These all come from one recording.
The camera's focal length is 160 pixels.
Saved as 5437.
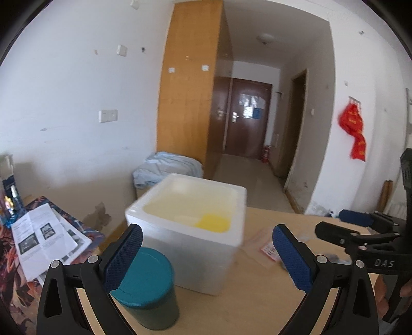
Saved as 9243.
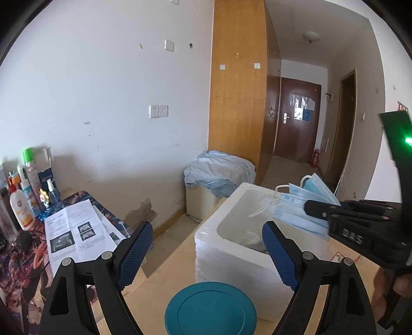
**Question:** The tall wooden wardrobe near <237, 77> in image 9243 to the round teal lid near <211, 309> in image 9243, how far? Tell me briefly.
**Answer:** Just about 1686 mm.

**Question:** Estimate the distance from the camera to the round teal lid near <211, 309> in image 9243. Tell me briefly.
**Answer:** Close to 114 mm.

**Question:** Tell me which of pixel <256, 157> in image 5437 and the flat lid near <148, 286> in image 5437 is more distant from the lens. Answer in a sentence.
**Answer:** My answer is pixel <256, 157> in image 5437.

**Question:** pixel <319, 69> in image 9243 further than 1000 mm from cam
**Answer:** Yes

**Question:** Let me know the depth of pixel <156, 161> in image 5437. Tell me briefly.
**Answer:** Depth: 1594 mm.

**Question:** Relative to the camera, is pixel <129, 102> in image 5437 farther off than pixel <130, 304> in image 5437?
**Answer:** Yes

